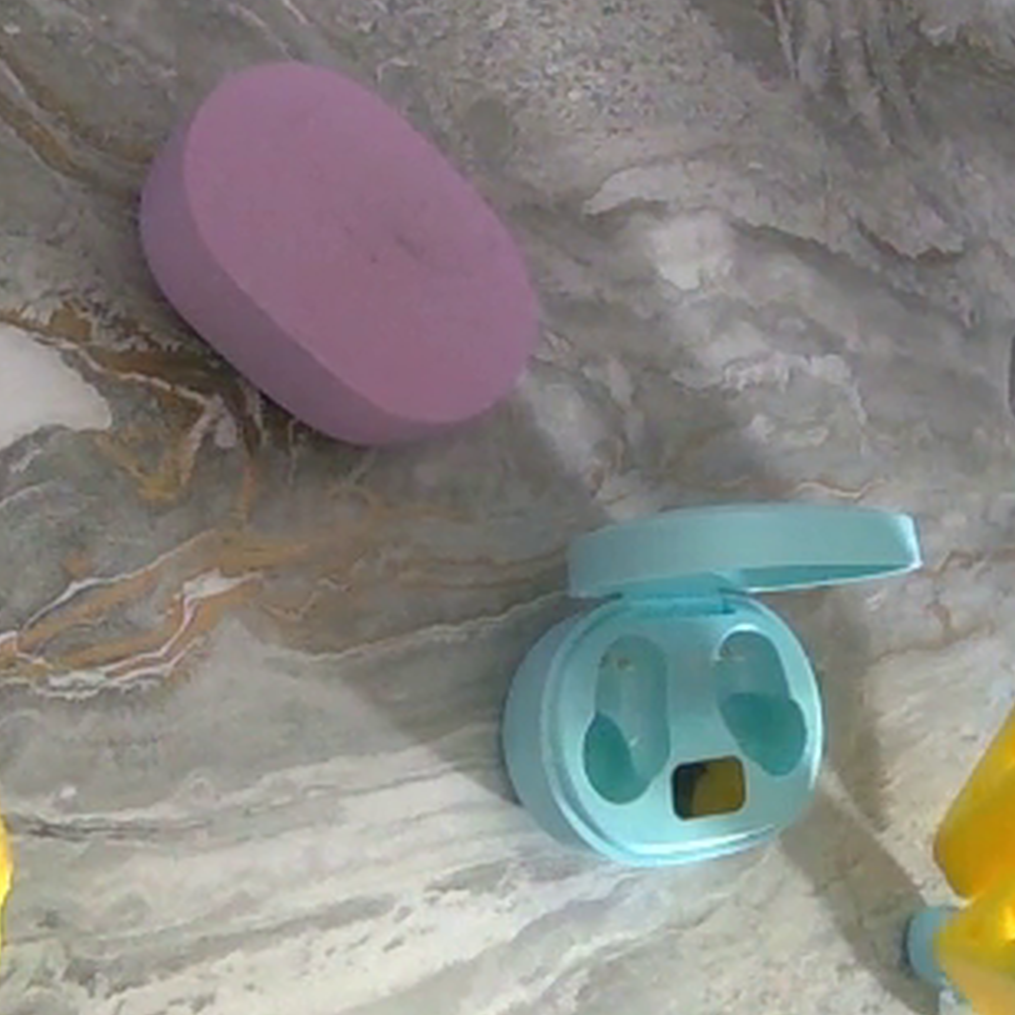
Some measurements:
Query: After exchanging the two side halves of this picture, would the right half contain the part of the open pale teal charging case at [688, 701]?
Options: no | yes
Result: no
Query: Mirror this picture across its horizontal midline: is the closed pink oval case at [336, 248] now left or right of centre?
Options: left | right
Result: left
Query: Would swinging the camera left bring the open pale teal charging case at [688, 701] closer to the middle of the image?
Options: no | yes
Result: no
